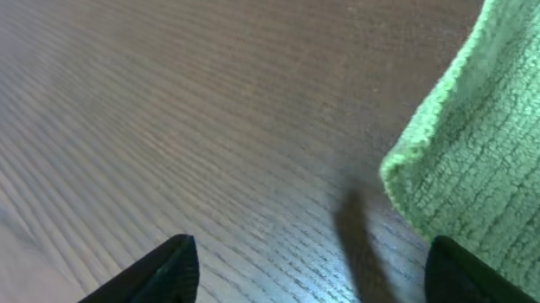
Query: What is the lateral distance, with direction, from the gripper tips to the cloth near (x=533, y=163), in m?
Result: right by 0.065
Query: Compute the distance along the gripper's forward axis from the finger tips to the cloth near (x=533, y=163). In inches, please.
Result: 0.9
